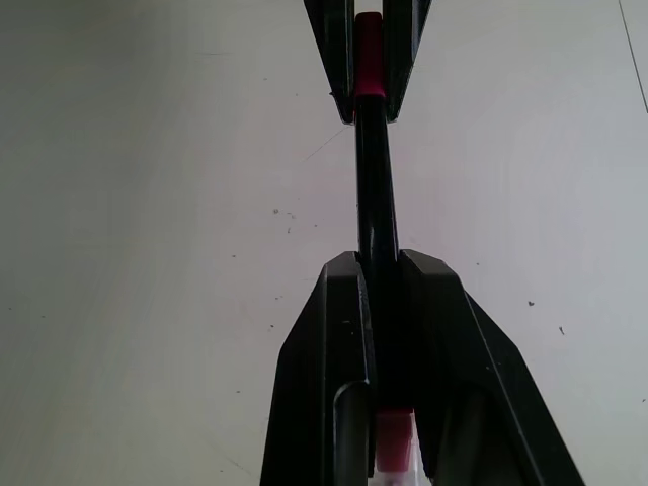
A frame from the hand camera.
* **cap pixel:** x=368, y=57
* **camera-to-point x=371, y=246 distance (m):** 0.092
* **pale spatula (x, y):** Not in this picture.
